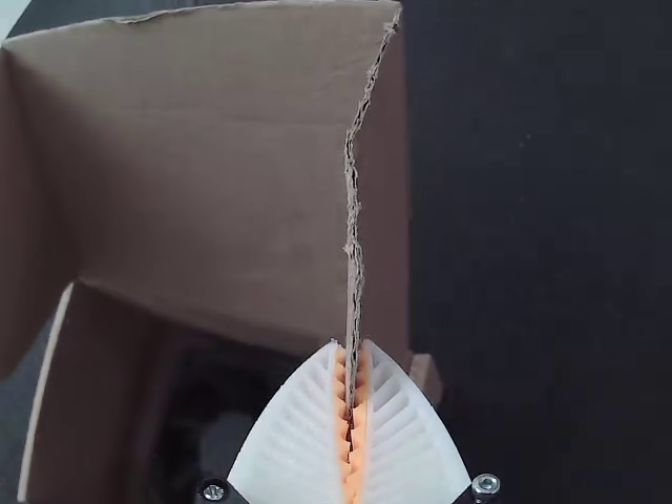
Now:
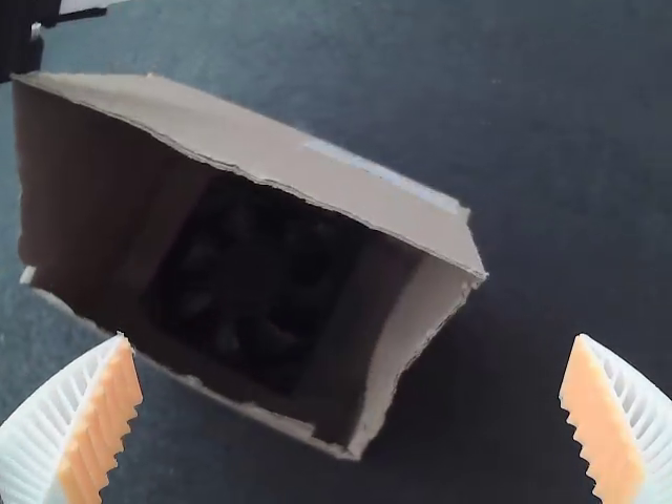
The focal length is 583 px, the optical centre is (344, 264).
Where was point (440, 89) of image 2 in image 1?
[458, 158]
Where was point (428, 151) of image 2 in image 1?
[451, 252]
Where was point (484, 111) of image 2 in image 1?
[516, 186]
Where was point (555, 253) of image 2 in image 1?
[609, 378]
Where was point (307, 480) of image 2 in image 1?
out of view
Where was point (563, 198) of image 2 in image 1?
[617, 302]
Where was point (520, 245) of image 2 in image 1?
[568, 372]
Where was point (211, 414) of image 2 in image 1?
out of view
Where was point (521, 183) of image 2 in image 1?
[567, 287]
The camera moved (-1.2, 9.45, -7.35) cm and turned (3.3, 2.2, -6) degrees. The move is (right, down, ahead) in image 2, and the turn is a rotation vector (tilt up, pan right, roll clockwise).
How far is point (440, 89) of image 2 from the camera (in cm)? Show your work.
Match in image 1: (458, 158)
Lens distortion: too large to triangulate
Depth ≈ 41.2 cm
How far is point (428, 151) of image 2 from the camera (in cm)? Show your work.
Match in image 1: (451, 252)
Lens distortion: small
Without the rotation = (451, 252) rotated by (-3.3, -2.2, 6) degrees = (427, 296)
Shift in y = 296 − 151 = 145 px
Pixels from centre = 296 − 264 = 32 px
Depth = (focal length × move down − pixels from centre × move ahead) / shift = (583 × 9.45 − 32 × (-7.35)) / 145 = (5509.35 − (-235.2)) / 145 = 5744.55 / 145 = 39.6 cm
